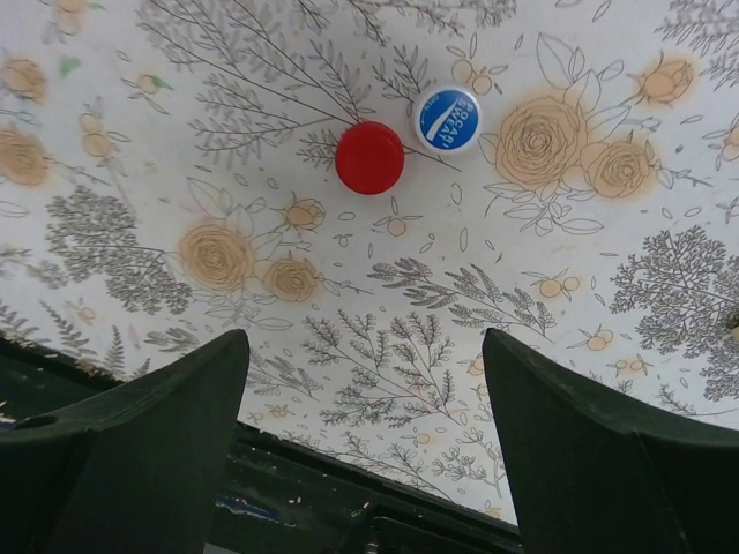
For the round red plastic cap at column 370, row 157, the width is 3 cm.
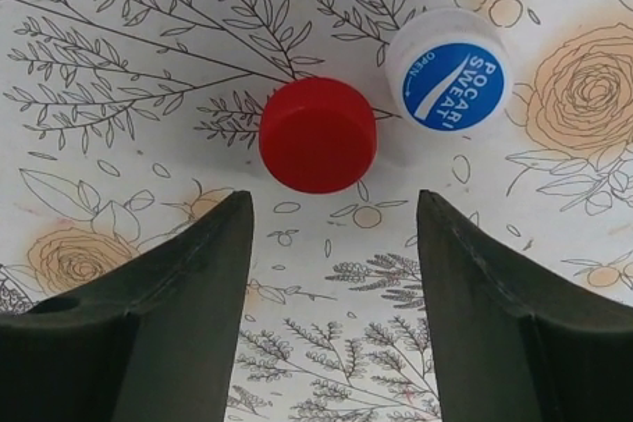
For the red cap at column 319, row 135, the width is 3 cm.
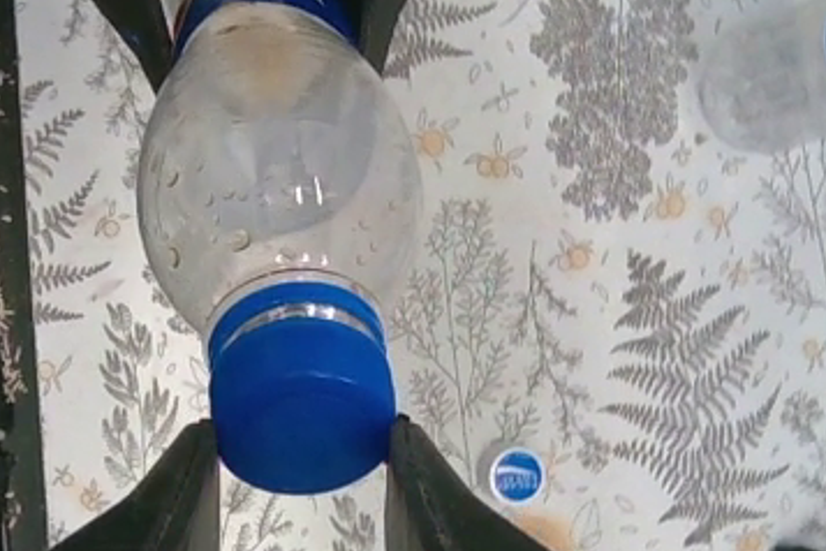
For the blue cap at column 304, row 408, the width is 3 cm.
